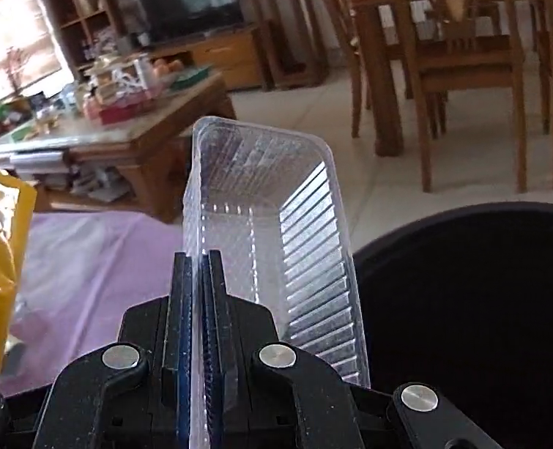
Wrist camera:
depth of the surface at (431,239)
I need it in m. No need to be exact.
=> Close to 0.34 m.
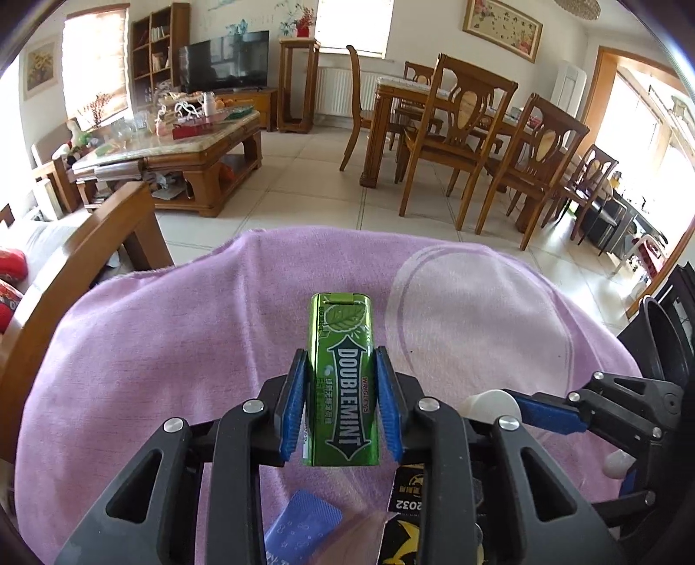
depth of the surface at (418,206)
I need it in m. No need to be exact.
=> Close to 1.73 m.
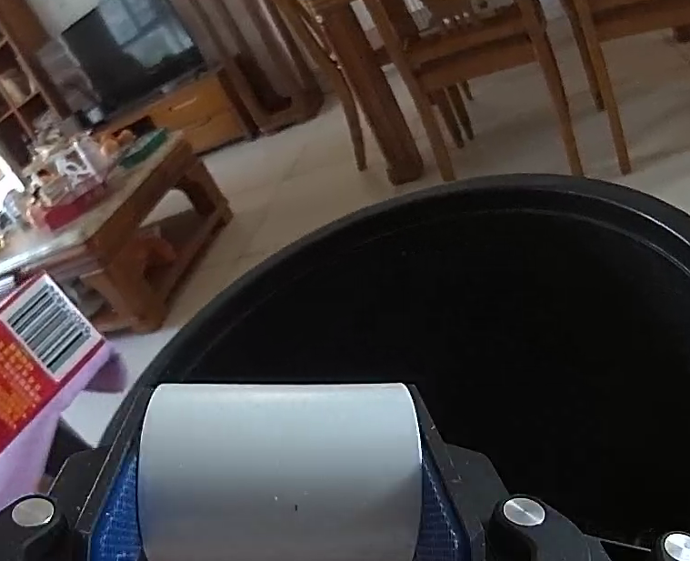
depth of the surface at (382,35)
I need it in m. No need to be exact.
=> Close to 1.47 m.
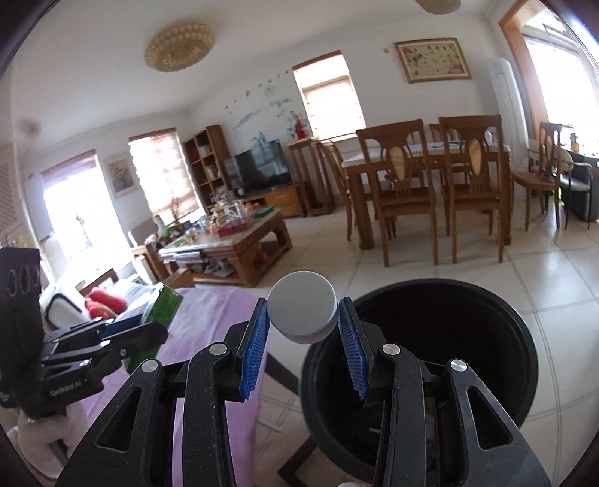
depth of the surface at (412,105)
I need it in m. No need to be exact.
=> Close to 2.53 m.
